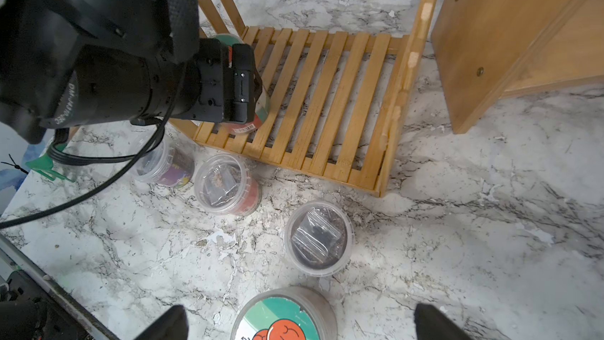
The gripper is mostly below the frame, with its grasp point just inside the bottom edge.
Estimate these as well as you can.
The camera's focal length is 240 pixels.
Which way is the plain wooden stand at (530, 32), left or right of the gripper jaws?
right
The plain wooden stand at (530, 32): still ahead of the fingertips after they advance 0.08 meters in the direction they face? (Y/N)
Y
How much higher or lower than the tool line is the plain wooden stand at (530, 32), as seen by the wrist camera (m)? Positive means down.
-0.103
